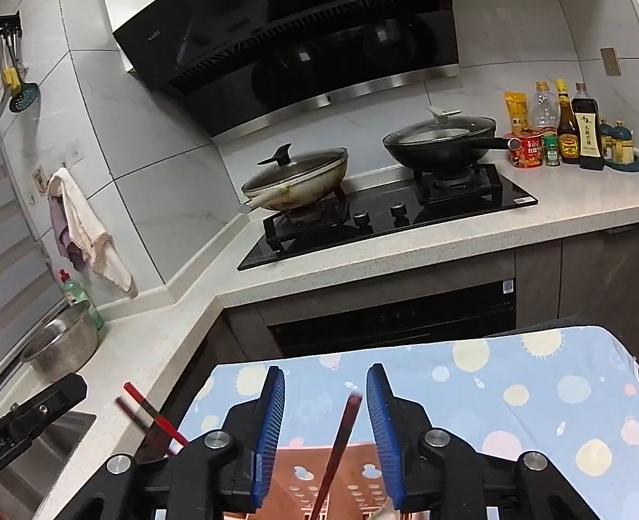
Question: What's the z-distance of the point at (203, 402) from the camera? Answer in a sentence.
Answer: Seen from the camera, the point at (203, 402) lies at a depth of 50 cm.

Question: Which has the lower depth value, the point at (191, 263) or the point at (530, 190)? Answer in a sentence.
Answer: Of the point at (191, 263) and the point at (530, 190), the lower depth value goes to the point at (530, 190).

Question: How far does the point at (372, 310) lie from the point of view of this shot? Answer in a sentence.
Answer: The distance between the lens and the point at (372, 310) is 72 cm.

